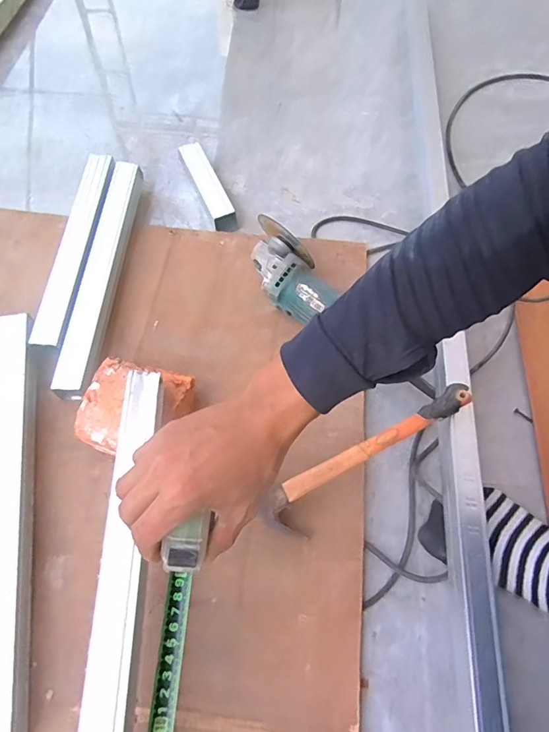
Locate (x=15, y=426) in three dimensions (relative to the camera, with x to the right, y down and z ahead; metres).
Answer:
(-0.303, 0.071, 0.531)

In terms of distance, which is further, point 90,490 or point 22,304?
point 22,304

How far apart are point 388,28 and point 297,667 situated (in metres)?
1.245

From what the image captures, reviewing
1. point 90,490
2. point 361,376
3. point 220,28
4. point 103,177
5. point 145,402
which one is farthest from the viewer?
point 220,28

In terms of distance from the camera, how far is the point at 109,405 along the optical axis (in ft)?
1.686

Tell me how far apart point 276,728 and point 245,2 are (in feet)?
4.359

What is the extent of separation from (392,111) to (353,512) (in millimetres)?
758

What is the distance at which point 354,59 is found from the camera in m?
0.971

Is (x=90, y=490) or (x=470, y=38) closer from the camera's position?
(x=90, y=490)

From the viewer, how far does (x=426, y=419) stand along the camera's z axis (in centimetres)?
49.5

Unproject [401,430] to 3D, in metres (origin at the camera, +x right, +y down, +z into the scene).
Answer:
(0.138, 0.071, 0.493)

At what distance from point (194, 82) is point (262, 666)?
0.991 metres

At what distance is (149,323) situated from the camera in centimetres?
62.8

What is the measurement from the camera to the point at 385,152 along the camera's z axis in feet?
2.696

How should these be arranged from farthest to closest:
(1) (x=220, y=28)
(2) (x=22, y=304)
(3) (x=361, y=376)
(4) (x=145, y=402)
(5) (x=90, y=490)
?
1. (1) (x=220, y=28)
2. (2) (x=22, y=304)
3. (5) (x=90, y=490)
4. (4) (x=145, y=402)
5. (3) (x=361, y=376)

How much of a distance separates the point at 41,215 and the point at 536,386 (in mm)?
763

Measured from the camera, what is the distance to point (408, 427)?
494 millimetres

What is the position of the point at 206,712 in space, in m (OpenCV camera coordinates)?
(-0.065, 0.329, 0.431)

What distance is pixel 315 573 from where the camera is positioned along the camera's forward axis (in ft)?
1.592

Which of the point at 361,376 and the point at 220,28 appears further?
the point at 220,28

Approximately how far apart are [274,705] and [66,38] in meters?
1.250

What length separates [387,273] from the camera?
0.960 ft

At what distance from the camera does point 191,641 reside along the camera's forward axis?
1.504ft
